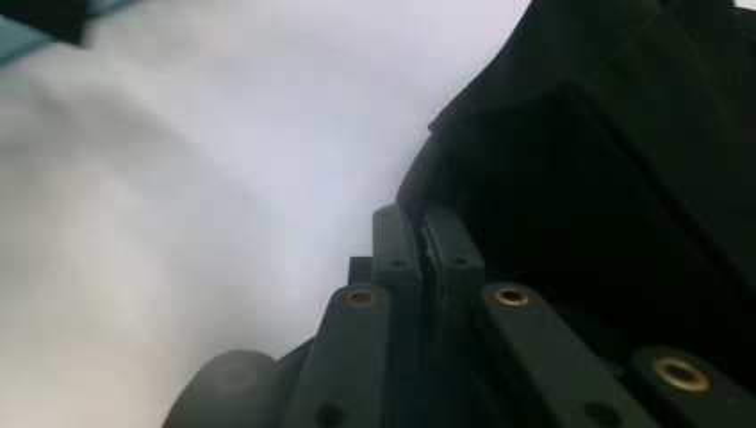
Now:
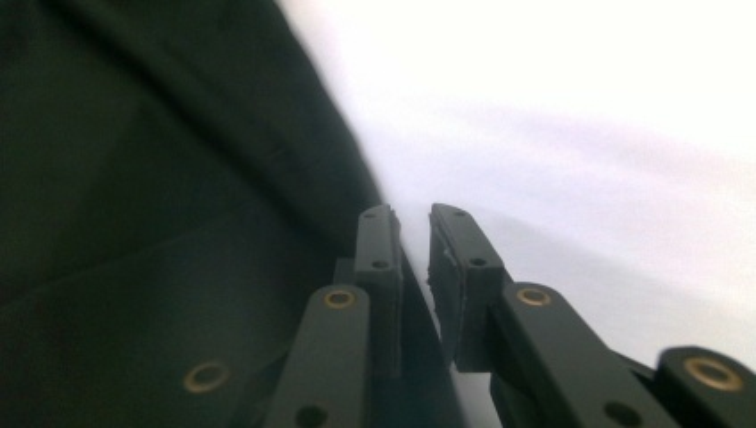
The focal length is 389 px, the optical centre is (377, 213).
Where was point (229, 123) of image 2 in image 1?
out of view
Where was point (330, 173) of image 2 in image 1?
out of view
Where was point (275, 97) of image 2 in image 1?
out of view
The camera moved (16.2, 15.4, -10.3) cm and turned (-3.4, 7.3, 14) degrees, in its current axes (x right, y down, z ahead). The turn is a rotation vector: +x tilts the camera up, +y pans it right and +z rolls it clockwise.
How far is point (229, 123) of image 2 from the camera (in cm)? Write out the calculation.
In image 1: out of view, so can't triangulate
Depth by eye ~ 17.2 cm
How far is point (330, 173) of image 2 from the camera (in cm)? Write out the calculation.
In image 1: out of view, so can't triangulate
Depth by eye ~ 16.3 cm
